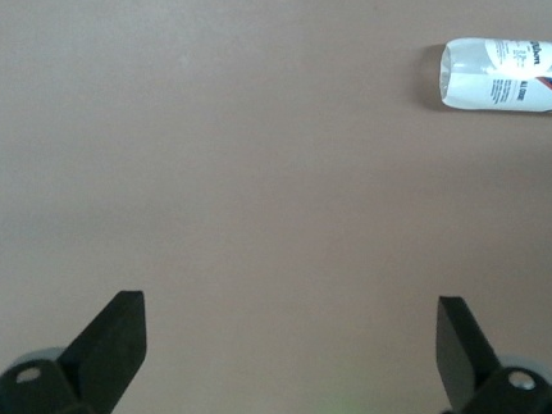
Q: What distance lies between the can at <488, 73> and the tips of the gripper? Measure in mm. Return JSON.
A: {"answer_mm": 393}
